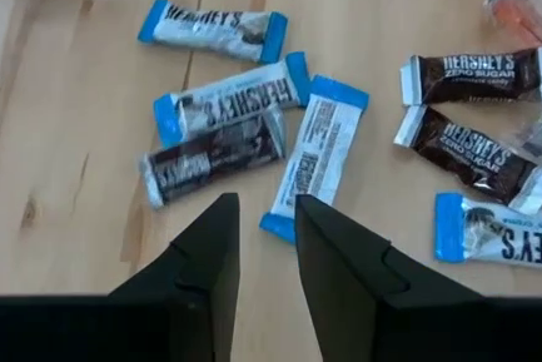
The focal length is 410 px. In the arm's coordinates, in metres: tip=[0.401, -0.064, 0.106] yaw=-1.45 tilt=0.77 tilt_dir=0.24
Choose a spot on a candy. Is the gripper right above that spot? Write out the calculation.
Candy: at (212, 155)
Going straight down, the gripper lands at: (276, 261)
Offset right in the image ≈ -0.033 m
Offset up in the image ≈ 0.055 m
Image right, in the arm's axes = (cos(yaw), sin(yaw)) = (cos(-1.45), sin(-1.45)) = (0.121, -0.993)
Image up, in the arm's axes = (-sin(yaw), cos(yaw)) = (0.993, 0.121)
Move = offset right * image right + offset up * image up = -0.033 * (0.121, -0.993) + 0.055 * (0.993, 0.121) = (0.051, 0.039) m
New position = tip + move = (0.401, -0.064) + (0.051, 0.039) = (0.452, -0.025) m
Distance to move = sqrt(0.051^2 + 0.039^2) = 0.064 m
Lined up (within 0.02 m)? 0.064 >= 0.02, so no
